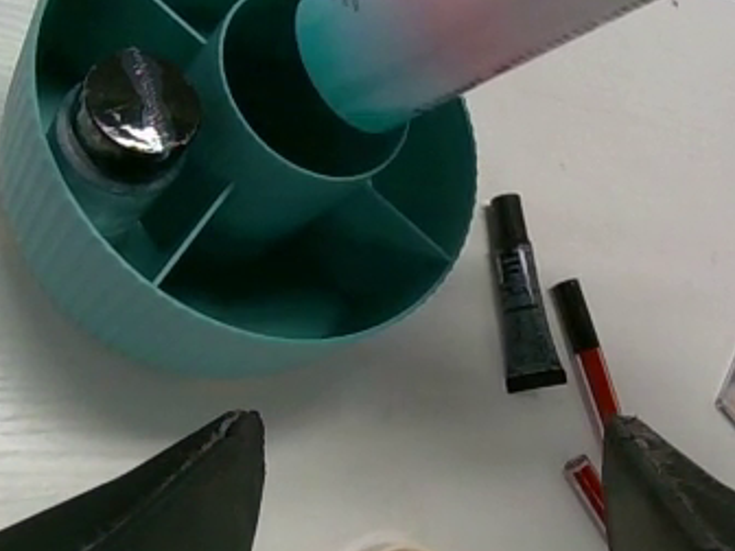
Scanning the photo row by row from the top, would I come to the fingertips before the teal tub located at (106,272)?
no
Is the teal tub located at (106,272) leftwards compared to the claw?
yes
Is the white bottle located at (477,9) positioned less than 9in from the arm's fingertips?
yes
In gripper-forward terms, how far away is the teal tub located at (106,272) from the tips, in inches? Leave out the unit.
3.2
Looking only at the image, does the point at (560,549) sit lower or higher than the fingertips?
lower
